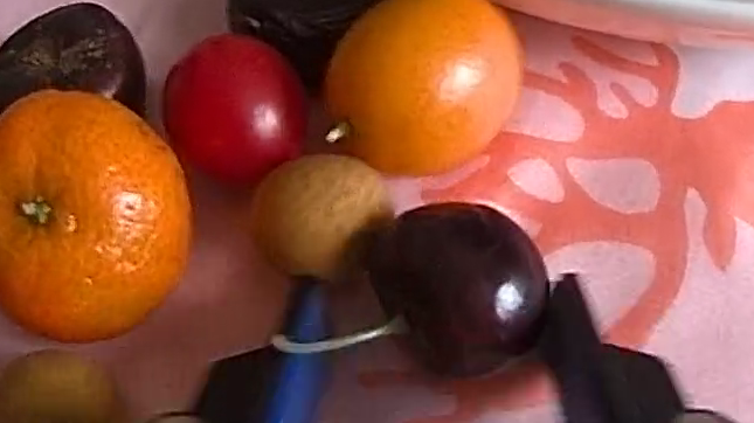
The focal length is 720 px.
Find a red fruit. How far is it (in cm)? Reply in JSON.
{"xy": [233, 106], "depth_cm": 13.0}
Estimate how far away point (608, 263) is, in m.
0.133
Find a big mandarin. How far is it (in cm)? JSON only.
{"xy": [77, 212], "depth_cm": 10.4}
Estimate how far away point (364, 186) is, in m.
0.123
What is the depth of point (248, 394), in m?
0.087
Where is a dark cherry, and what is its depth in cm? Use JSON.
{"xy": [463, 275], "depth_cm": 10.8}
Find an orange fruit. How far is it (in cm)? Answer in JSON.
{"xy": [422, 78], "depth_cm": 12.6}
